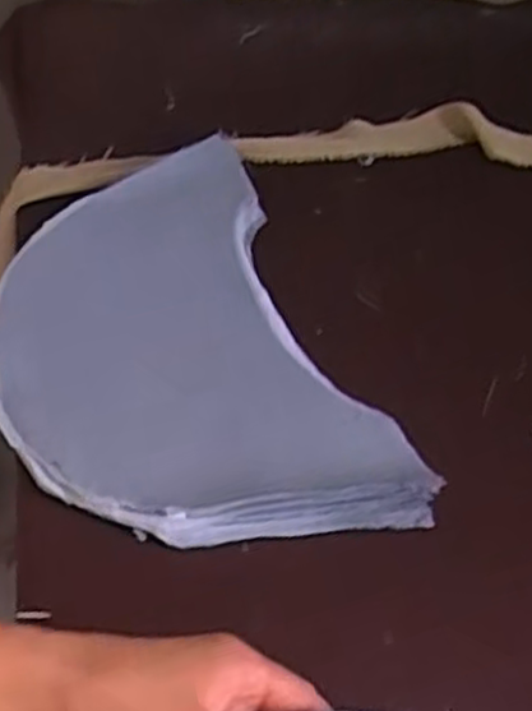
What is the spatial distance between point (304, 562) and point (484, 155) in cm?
37.0

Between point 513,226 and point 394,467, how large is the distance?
0.244 meters

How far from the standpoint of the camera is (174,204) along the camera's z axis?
2.016 ft

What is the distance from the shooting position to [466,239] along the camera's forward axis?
2.156 feet

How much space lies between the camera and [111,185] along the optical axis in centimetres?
62.7

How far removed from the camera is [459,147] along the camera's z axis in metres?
0.724

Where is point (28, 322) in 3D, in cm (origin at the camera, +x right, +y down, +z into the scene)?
(-14.3, -2.0, 55.1)

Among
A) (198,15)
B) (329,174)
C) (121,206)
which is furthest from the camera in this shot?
(198,15)

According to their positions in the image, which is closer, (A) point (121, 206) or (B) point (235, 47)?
(A) point (121, 206)

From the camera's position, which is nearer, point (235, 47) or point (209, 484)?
point (209, 484)

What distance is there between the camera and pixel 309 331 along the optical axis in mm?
607

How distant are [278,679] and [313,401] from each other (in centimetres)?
18.7

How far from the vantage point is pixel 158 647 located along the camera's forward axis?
0.370 metres

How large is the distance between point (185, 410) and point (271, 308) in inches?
3.78

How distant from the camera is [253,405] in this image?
1.765ft

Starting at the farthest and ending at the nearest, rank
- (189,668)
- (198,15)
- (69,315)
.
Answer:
1. (198,15)
2. (69,315)
3. (189,668)

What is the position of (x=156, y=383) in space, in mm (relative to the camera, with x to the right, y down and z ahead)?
(-64, 16, 538)

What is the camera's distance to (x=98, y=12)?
75.3 centimetres

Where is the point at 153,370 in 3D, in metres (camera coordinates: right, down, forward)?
(-0.066, 0.009, 0.543)

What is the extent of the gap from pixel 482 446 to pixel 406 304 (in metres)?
0.115

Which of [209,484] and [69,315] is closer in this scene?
[209,484]

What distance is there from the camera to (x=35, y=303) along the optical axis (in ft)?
1.828

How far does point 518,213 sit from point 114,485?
0.370 meters
